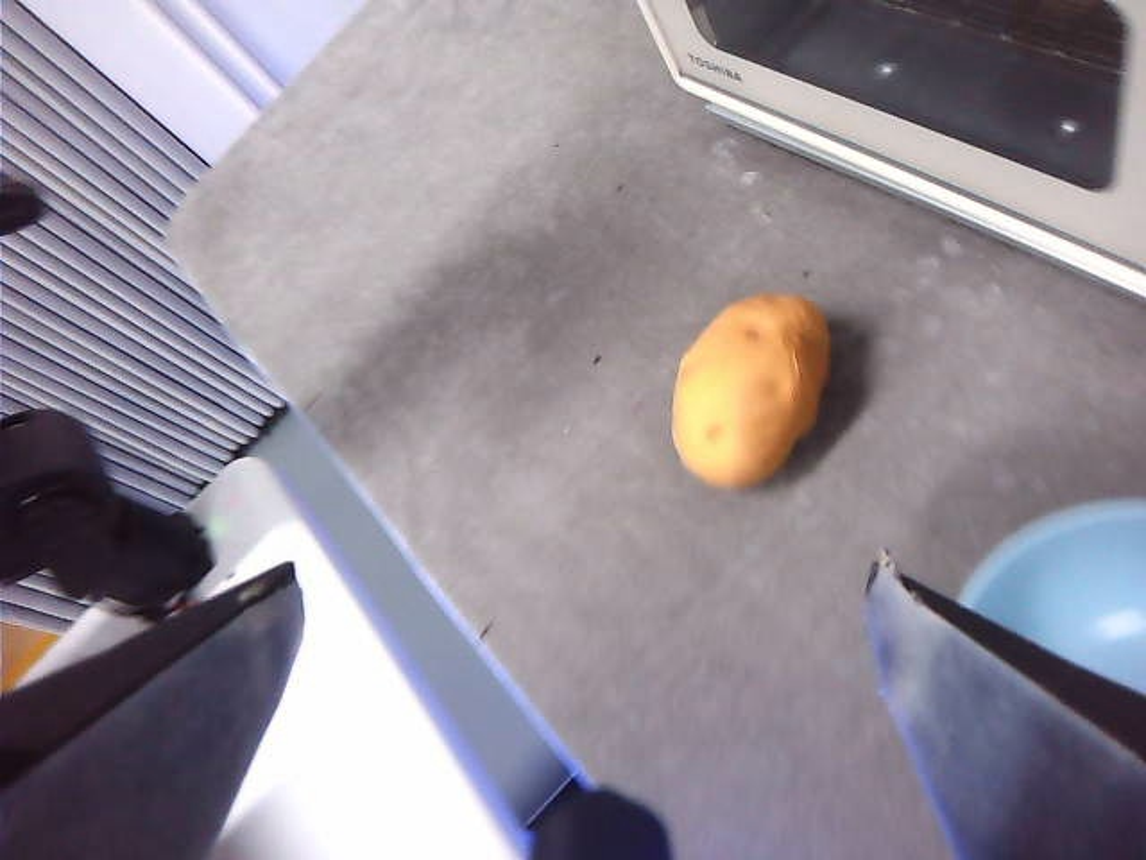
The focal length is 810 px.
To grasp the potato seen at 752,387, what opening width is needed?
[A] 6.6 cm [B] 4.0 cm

A

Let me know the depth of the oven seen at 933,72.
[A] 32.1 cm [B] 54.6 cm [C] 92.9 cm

A

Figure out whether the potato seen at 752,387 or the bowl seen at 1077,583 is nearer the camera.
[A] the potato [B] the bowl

B

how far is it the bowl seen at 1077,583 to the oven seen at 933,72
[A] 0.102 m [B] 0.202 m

B

